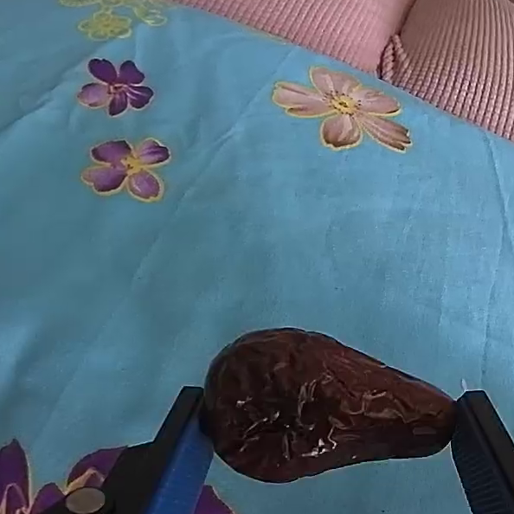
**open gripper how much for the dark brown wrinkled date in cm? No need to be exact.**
3 cm

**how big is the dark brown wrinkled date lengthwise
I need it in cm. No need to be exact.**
5 cm

